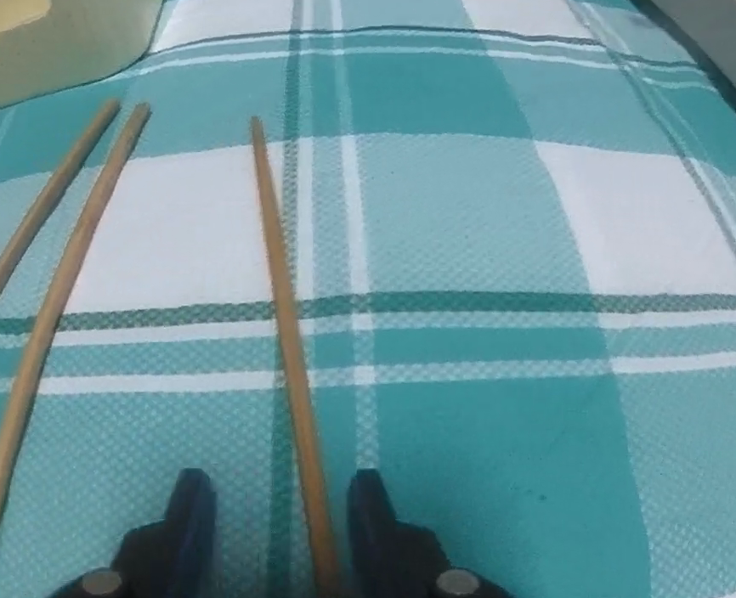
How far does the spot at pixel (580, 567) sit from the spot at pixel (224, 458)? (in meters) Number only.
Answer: 0.098
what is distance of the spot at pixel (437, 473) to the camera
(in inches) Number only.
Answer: 5.0
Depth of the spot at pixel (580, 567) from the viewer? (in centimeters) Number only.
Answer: 11.3
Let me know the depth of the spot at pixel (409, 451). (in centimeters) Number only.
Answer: 13.1
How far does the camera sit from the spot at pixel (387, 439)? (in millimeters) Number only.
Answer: 133
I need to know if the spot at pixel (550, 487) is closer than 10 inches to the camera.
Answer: yes
